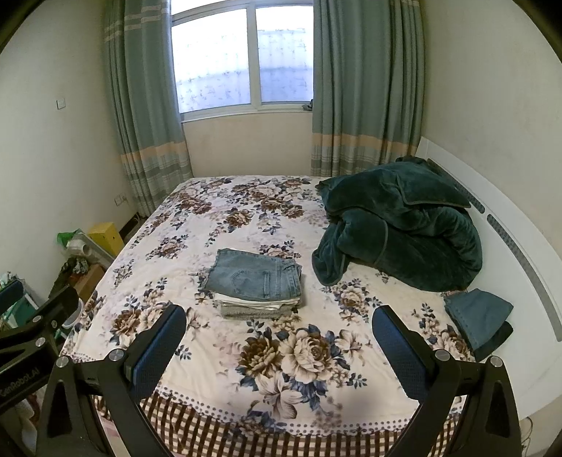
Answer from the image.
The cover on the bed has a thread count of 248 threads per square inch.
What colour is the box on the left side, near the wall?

The box is yellow.

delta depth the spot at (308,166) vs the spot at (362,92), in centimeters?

The spot at (308,166) is farther by 47.7cm.

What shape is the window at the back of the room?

The window is rectangular.

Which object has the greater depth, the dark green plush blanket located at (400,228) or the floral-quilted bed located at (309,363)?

The dark green plush blanket lies farther out.

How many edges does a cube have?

A cube has twelve edges.

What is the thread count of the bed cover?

248 threads per square inch

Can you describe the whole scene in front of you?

You are facing a bed with a floral cover, with a stack of folded clothes in the middle and a bulky, rumpled blanket towards the right. Behind it is a bright window with long curtains on both sides. Two black gripper arms reach in from the bottom of the view, and assorted items are piled on the left side of the bed.

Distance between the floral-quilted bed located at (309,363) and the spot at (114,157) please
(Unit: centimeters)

approx 244.1cm

